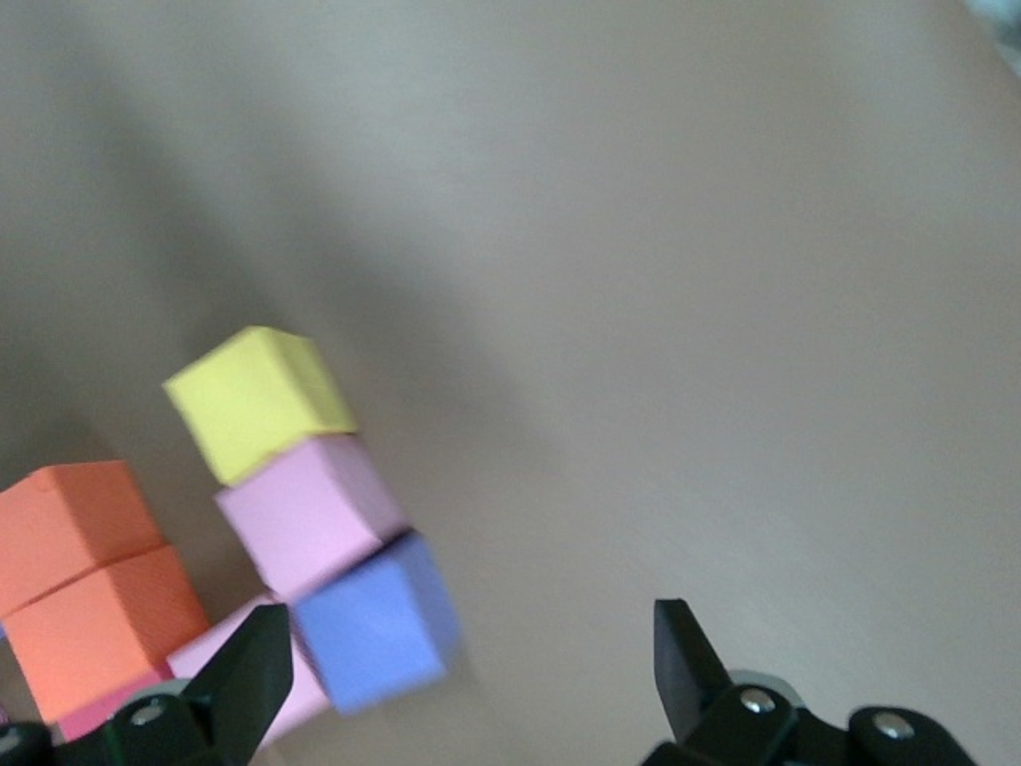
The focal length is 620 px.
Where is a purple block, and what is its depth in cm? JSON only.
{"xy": [316, 511], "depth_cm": 30.6}
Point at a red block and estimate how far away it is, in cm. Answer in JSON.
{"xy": [80, 517], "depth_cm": 32.8}
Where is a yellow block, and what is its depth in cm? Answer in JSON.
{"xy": [260, 394], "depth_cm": 32.4}
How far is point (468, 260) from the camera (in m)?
0.38
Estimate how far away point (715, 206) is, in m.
0.37
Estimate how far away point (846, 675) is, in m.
0.34
